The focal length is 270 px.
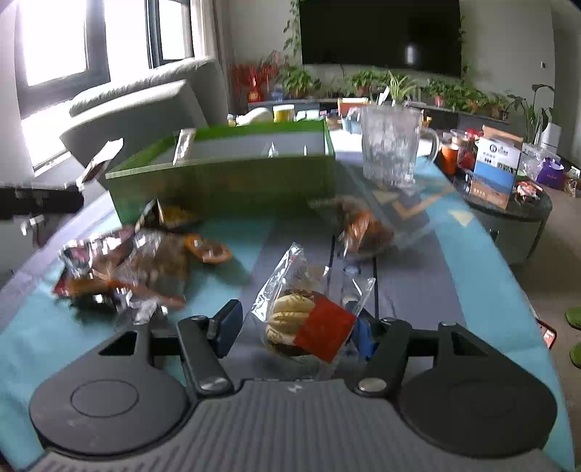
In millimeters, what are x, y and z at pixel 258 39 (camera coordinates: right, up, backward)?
(-342, 1995, -2093)

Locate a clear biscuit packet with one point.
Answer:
(309,312)

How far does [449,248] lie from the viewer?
22.6cm

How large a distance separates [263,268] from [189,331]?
0.456 feet

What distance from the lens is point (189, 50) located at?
1.904 meters

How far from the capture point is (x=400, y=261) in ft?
0.712

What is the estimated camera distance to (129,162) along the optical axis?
12.48 inches

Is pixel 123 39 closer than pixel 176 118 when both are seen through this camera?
No

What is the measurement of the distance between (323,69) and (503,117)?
195.7 centimetres

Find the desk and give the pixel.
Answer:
[232, 247]

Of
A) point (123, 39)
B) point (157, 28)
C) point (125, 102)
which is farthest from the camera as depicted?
point (157, 28)

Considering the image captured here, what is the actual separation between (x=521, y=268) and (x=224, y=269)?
1228mm

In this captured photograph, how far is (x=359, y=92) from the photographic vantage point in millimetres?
2168

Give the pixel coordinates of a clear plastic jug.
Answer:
(392,145)

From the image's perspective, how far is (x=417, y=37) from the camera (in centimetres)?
182.5

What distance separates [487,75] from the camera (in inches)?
73.19

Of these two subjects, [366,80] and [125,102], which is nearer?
[125,102]

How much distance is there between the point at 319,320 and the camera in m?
0.113

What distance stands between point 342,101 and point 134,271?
1.339 meters

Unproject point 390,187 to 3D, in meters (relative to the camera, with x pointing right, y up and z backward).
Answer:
(0.130, 0.073, -0.340)
